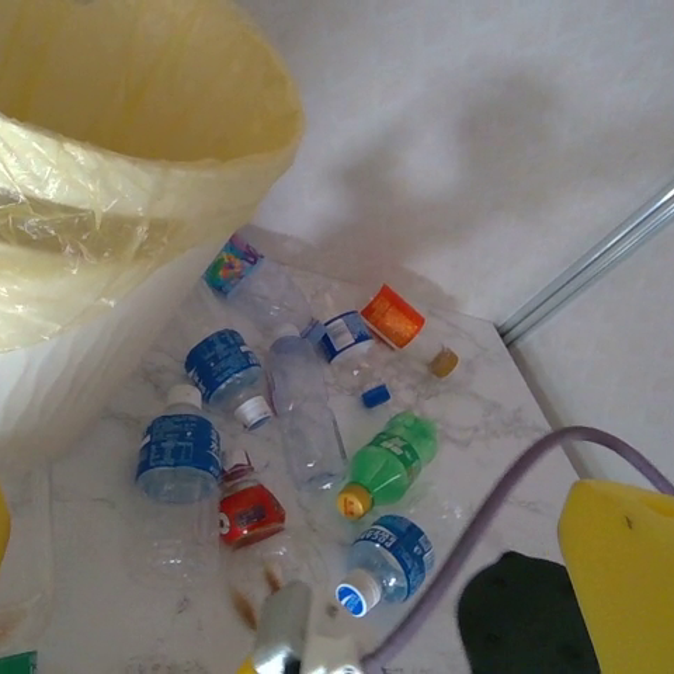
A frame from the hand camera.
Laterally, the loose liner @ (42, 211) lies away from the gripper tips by 86mm left.
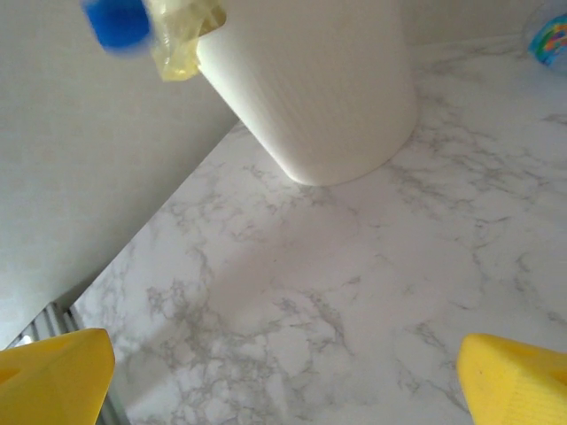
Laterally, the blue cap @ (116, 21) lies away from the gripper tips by 84mm left.
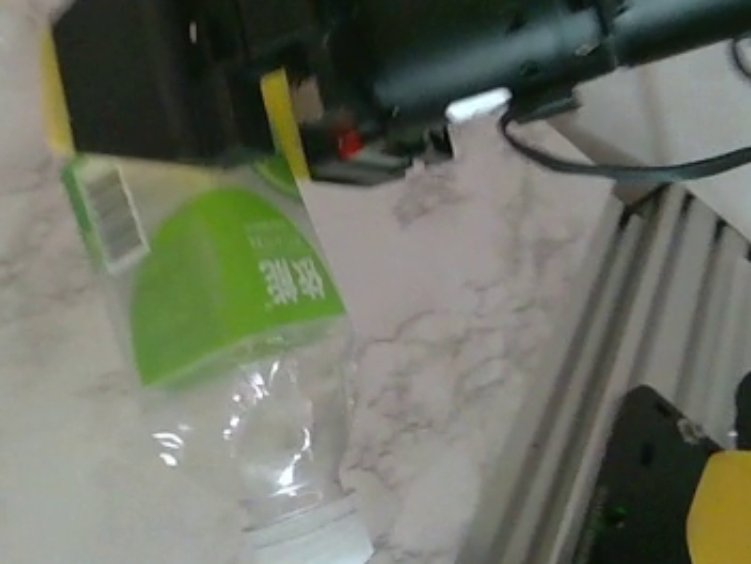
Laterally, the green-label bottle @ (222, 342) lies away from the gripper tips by 13mm left.
